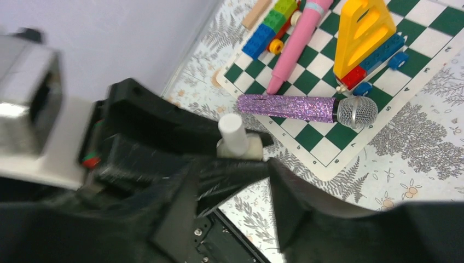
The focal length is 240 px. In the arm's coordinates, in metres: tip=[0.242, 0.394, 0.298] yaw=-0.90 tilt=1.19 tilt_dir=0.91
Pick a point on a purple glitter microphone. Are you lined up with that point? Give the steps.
Purple glitter microphone: at (353, 110)
Where the gripper would land if it went straight down: (251, 166)
Gap right in the image ≈ 0.058 m
Gap up in the image ≈ 0.097 m
Image right, in the arm's axes = (cos(yaw), sin(yaw)) = (cos(-0.90), sin(-0.90)) = (0.622, -0.783)
Image up, in the arm's axes = (-sin(yaw), cos(yaw)) = (0.783, 0.622)
Move = gap right × image right + gap up × image up = 0.058 × (0.622, -0.783) + 0.097 × (0.783, 0.622) = (0.112, 0.015) m
Target = tip + move = (0.242, 0.394) + (0.112, 0.015) = (0.354, 0.409) m
Length of the move = √(0.112² + 0.015²) = 0.113 m
Lined up (within 0.02 m)? 0.113 ≥ 0.02, so no
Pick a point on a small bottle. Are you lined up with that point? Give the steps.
Small bottle: at (239, 145)
Where the gripper would land if it went straight down: (251, 166)
Gap right in the image ≈ -0.002 m
Gap up in the image ≈ 0.015 m
Image right, in the arm's axes = (cos(yaw), sin(yaw)) = (cos(-0.90), sin(-0.90)) = (0.622, -0.783)
Image up, in the arm's axes = (-sin(yaw), cos(yaw)) = (0.783, 0.622)
Move = gap right × image right + gap up × image up = -0.002 × (0.622, -0.783) + 0.015 × (0.783, 0.622) = (0.011, 0.011) m
Target = tip + move = (0.242, 0.394) + (0.011, 0.011) = (0.253, 0.405) m
Length of the move = √(0.011² + 0.011²) = 0.016 m
Lined up (within 0.02 m)? 0.016 < 0.02, so yes
